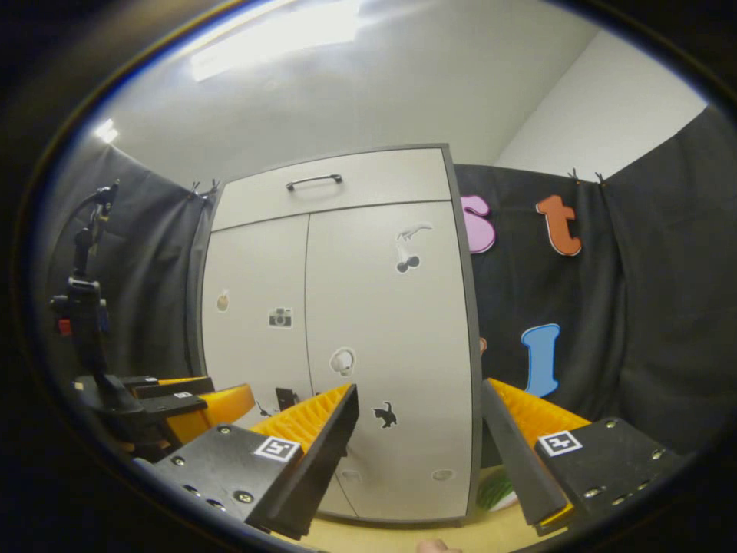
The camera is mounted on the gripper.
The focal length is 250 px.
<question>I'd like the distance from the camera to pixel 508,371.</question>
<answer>about 0.672 meters</answer>
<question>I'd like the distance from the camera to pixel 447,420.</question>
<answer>about 0.307 meters</answer>
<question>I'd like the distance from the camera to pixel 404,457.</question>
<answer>about 0.302 meters</answer>
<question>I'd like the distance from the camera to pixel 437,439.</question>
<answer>about 0.302 meters</answer>
